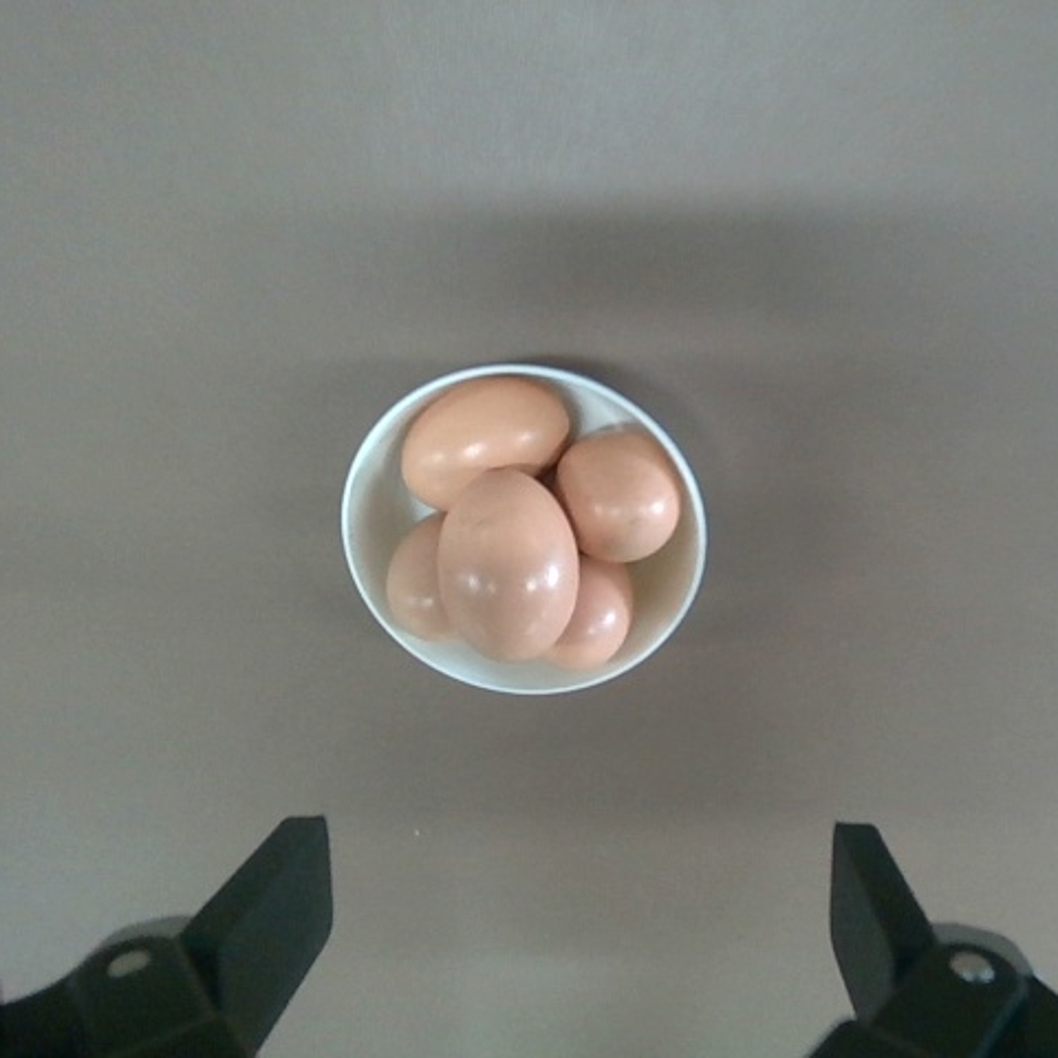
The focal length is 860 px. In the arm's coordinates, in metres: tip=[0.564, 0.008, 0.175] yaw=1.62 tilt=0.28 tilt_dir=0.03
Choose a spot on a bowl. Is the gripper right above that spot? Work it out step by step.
Bowl: at (686, 580)
Going straight down, the gripper lands at: (611, 563)
Offset right in the picture: about 0.026 m
Offset up in the picture: about -0.009 m
Picture right, in the arm's axes = (cos(yaw), sin(yaw)) = (cos(1.62), sin(1.62)) = (-0.049, 0.999)
Picture up, in the arm's axes = (-sin(yaw), cos(yaw)) = (-0.999, -0.049)
Move = offset right * picture right + offset up * picture up = 0.026 * (-0.049, 0.999) + (-0.009) * (-0.999, -0.049) = (0.008, 0.026) m
Goal = tip + move = (0.564, 0.008) + (0.008, 0.026) = (0.572, 0.034) m
Distance to move = sqrt(0.008^2 + 0.026^2) = 0.027 m
Lined up (within 0.02 m)? 0.027 >= 0.02, so no
